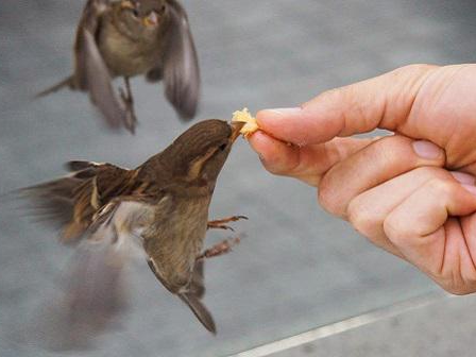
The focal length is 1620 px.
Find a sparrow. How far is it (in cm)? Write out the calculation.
Location: (138, 223)
Edges: (53, 327), (242, 125)
Apparent span = √((242 - 53)² + (327 - 125)²) = 277 px
Actual span ≈ 10.8 cm
Distance = focal length × actual span / apparent span = 1620 × 10.8 / 277 = 63.2 cm
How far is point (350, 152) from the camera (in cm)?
71.3
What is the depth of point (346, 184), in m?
0.697
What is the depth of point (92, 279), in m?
0.607
